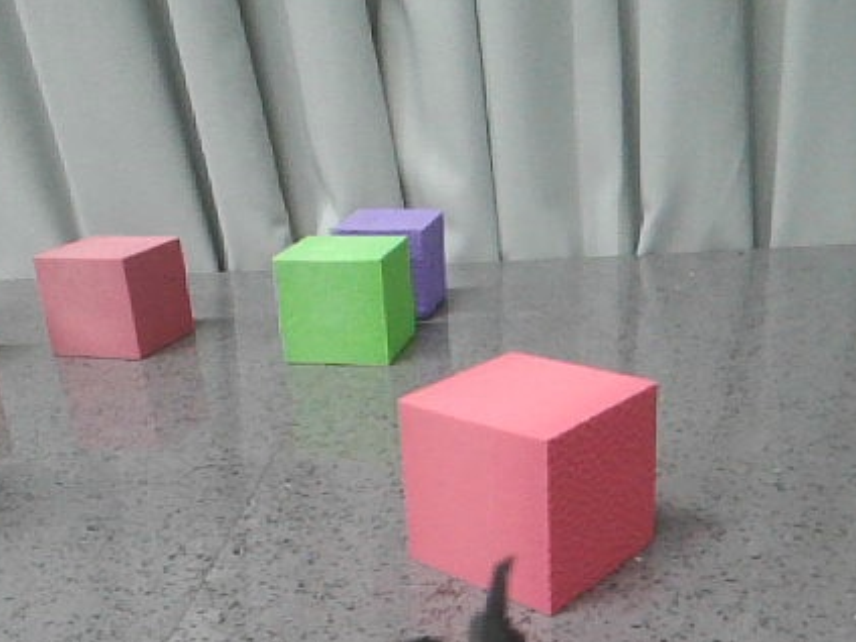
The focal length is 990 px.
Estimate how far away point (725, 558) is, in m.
0.327
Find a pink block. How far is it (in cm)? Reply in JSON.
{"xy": [527, 453], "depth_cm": 28.7}
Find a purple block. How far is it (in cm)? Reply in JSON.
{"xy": [420, 225], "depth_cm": 60.4}
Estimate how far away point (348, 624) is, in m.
0.307
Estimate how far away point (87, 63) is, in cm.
70.5
